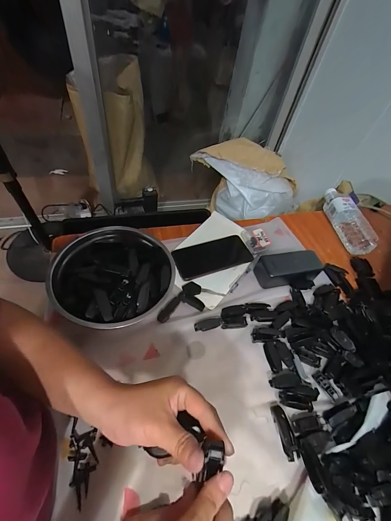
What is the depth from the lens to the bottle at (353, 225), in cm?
63.8
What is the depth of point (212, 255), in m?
0.534
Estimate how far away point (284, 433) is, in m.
0.345
